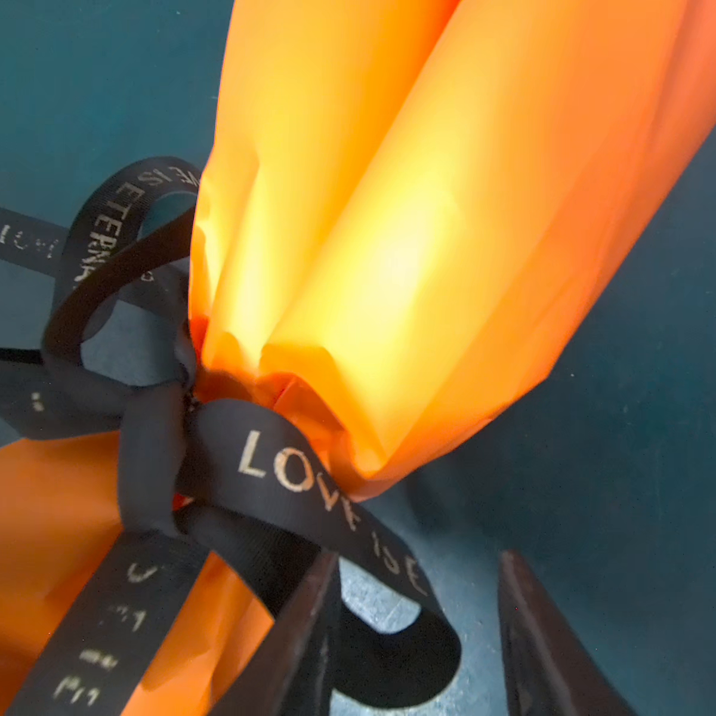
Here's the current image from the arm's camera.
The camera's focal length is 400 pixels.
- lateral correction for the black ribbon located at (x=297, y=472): Left.
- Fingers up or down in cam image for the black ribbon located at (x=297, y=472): Up.
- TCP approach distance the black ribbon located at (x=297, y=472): 1.8 cm.
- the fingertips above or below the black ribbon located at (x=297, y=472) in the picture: Below.
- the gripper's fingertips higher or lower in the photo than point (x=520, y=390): Lower.
